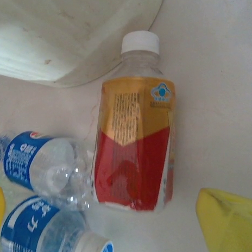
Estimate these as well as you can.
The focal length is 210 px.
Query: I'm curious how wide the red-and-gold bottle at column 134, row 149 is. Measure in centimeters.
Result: About 5.4 cm across.
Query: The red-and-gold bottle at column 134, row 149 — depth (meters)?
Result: Around 0.139 m.
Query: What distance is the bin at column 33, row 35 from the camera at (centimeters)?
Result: The bin at column 33, row 35 sits about 12.8 cm away.
